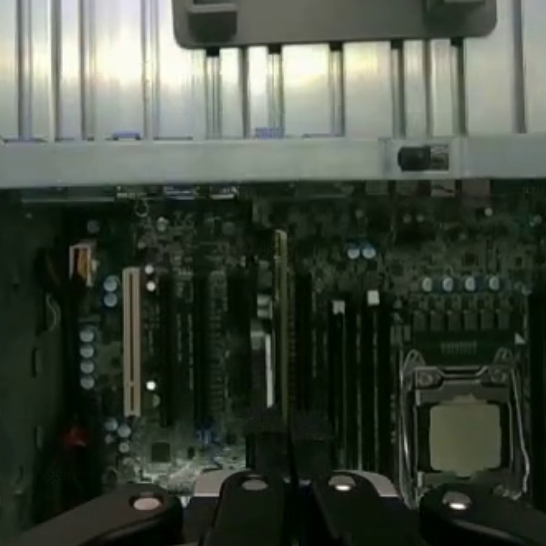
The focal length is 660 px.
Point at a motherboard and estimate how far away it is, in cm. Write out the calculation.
Pixel: (357, 304)
Opposite edges: (77, 346), (528, 340)
Apparent size = sqrt((528 - 77)**2 + (346 - 340)**2) = 451 px
Actual size ~ 27.3 cm
Depth = focal length * actual size / apparent size = 660 * 27.3 / 451 = 40.0 cm
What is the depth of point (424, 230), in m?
0.400
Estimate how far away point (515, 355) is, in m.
0.399
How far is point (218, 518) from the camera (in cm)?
10.5
